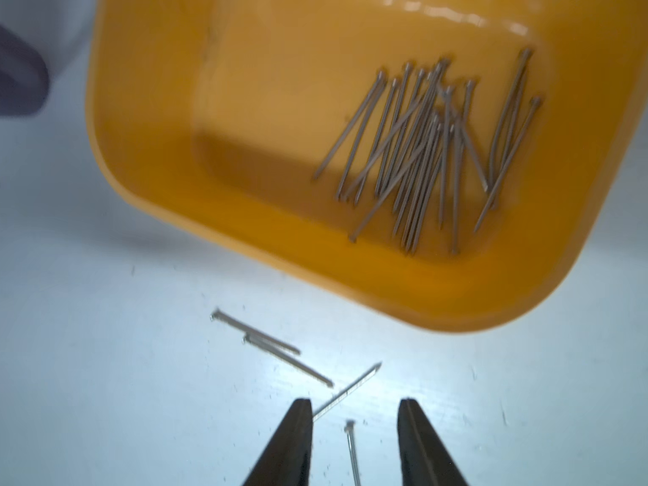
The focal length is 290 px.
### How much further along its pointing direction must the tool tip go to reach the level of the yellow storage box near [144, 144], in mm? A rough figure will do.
118 mm.

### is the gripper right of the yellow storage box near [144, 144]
Yes.

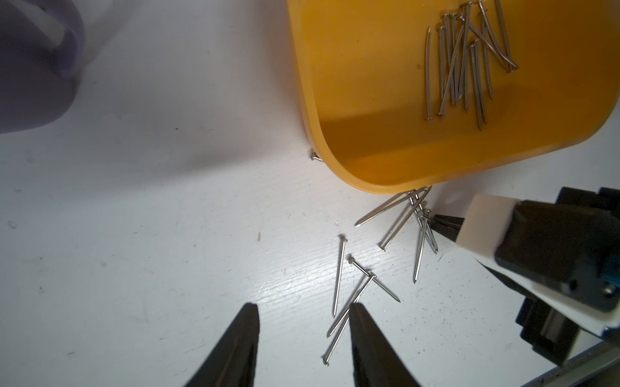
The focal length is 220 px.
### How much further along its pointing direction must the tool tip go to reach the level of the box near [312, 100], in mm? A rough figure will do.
62 mm.

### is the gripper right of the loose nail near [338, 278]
No.

